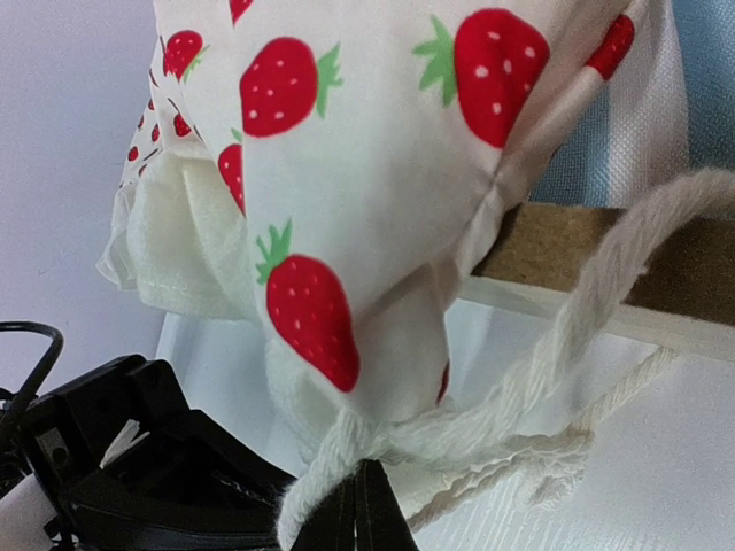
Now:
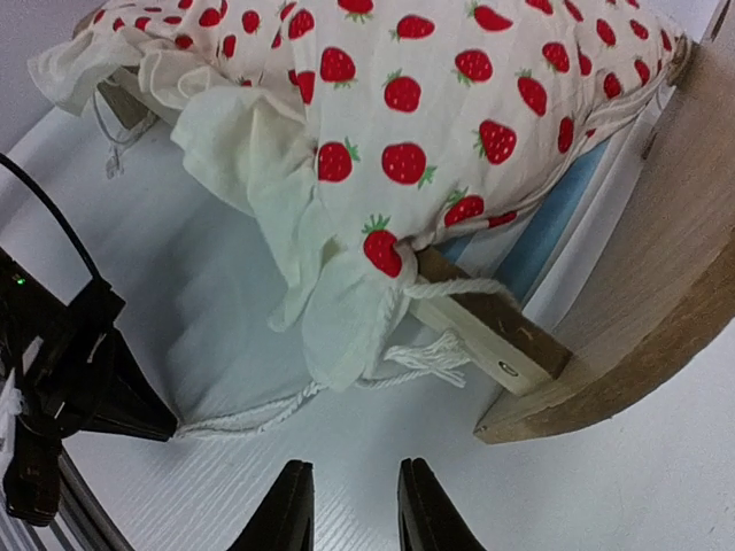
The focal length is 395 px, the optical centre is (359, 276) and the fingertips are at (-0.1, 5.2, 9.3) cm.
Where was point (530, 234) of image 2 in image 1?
[696, 48]
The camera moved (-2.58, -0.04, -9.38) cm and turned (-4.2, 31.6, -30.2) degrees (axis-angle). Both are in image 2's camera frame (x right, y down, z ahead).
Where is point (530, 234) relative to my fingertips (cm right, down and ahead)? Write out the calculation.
In image 1: (696, 48)
Lens distortion: large, but it has little effect on this depth
Without the rotation = (696, 48) rotated by (4.2, -31.6, 30.2) degrees = (484, 183)
Disparity in y = 183 − 234 = -51 px
Pixels from centre = 183 − 276 = -93 px
Depth = (focal length × move down − pixels from centre × move ahead) / disparity = (395 × (-0.04) − (-93) × (-9.38)) / (-51) = (-15.8 − 872.34) / (-51) = -888.14 / (-51) = 17.4 cm
Right of the camera ≈ 8.0 cm
Down from the camera ≈ -2.0 cm
From the fingertips = (right, down, depth) − fingertips = (8.0, -2.0, 17.4) − (-0.1, 5.2, 9.3) = (8.1, -7.2, 8.1) cm
Would closing now pinch that exact spot? no
